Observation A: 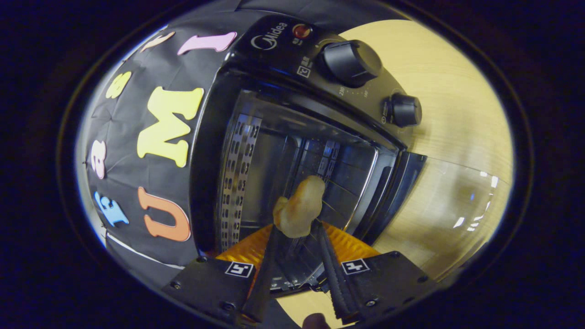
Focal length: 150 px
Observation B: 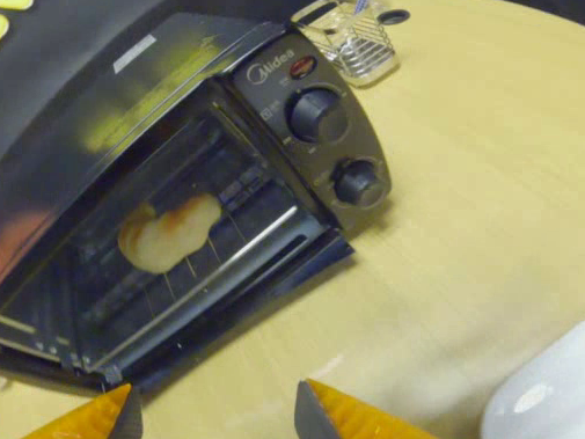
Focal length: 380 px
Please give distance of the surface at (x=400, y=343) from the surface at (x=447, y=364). 3.8 cm
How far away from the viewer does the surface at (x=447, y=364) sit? 21.0 cm
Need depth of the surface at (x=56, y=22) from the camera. 46.5 cm
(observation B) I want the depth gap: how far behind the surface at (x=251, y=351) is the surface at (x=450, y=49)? 10.7 cm
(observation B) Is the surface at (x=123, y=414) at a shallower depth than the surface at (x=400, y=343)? yes
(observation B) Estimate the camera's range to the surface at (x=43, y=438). 7.5 cm
